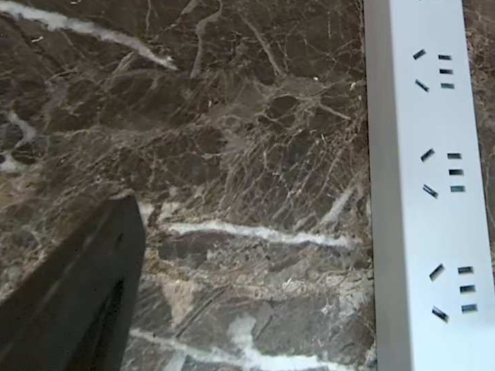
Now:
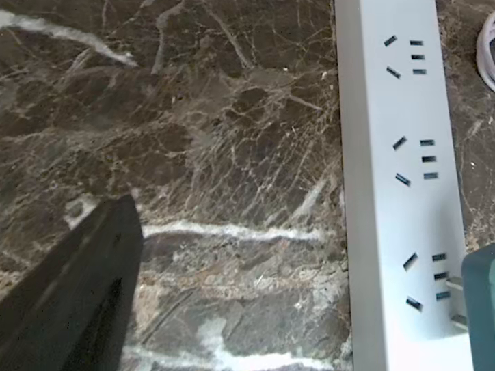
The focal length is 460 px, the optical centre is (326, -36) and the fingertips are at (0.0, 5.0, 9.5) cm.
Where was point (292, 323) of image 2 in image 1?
[319, 327]
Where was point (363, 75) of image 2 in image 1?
[392, 87]
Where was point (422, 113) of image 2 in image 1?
[450, 126]
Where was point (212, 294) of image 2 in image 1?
[242, 293]
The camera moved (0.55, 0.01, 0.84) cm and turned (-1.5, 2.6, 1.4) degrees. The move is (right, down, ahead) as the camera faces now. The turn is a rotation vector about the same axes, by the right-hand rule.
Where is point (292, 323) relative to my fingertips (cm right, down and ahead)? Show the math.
Match in image 1: (319, 327)
Lens distortion: small
With the camera's turn undone = (319, 327) rotated by (1.5, -2.6, -1.4) degrees = (307, 309)
Shift in x = 307 - 292 = 15 px
Pixels from centre = 307 - 326 = -19 px
Depth = (focal length · move right - pixels from centre · move ahead) / shift = (460 · 0.55 - (-19) · 0.84) / 15 = (253 - (-15.96)) / 15 = 268.96 / 15 = 17.9 cm
Right of the camera ≈ -1.3 cm
Down from the camera ≈ 13.1 cm
From the fingertips = (right, down, depth) - fingertips = (-1.3, 13.1, 17.9) - (0.0, 5.0, 9.5) = (-1.3, 8.1, 8.4) cm
Between the fingers? no
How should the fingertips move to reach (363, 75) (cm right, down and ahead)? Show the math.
Match in image 1: (392, 87)
Lens distortion: small
With the camera's turn undone = (392, 87) rotated by (1.5, -2.6, -1.4) degrees = (373, 72)
Shift in x = 373 - 363 = 10 px
Pixels from centre = 373 - 326 = 47 px
Depth = (focal length · move right - pixels from centre · move ahead) / shift = (460 · 0.55 - 47 · 0.84) / 10 = (253 - 39.48) / 10 = 213.52 / 10 = 21.4 cm
Right of the camera ≈ 1.7 cm
Down from the camera ≈ 4.9 cm
From the fingertips = (right, down, depth) - fingertips = (1.7, 4.9, 21.4) - (0.0, 5.0, 9.5) = (1.7, -0.1, 11.9) cm
Between the fingers? no
